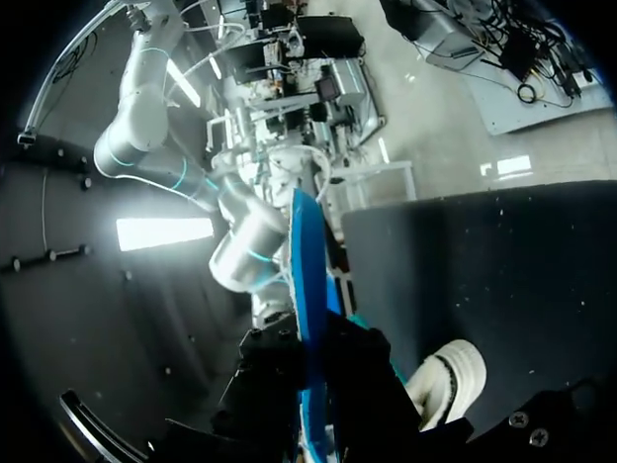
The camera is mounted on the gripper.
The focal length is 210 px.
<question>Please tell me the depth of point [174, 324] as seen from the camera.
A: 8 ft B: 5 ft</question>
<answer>A</answer>
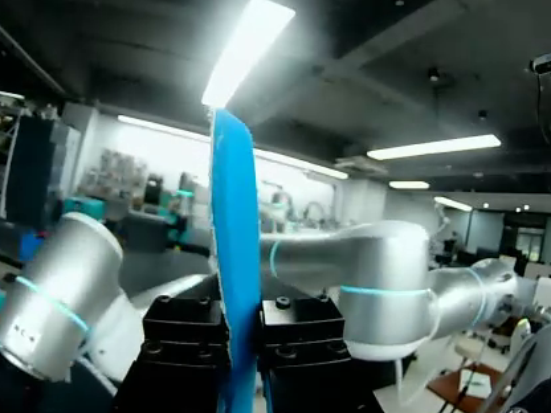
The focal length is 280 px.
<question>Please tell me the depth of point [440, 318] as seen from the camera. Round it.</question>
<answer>1 ft.</answer>
